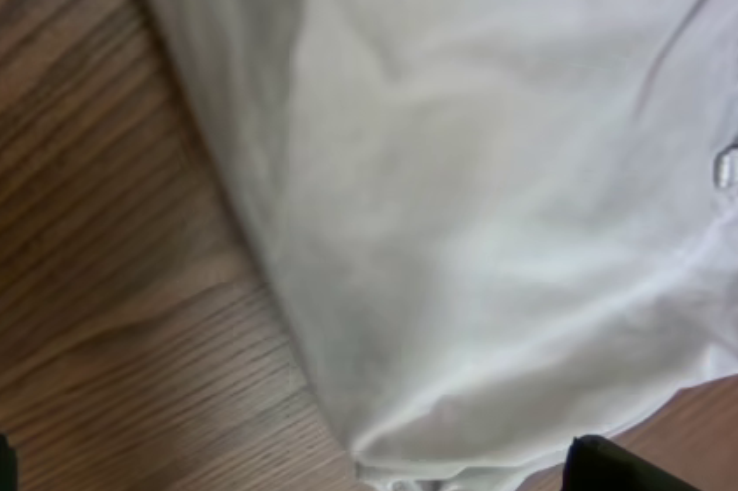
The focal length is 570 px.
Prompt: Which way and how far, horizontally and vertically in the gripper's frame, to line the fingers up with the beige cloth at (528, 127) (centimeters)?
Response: 9.0 right, 2.4 up

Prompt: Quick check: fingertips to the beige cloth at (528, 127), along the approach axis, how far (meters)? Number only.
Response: 0.146

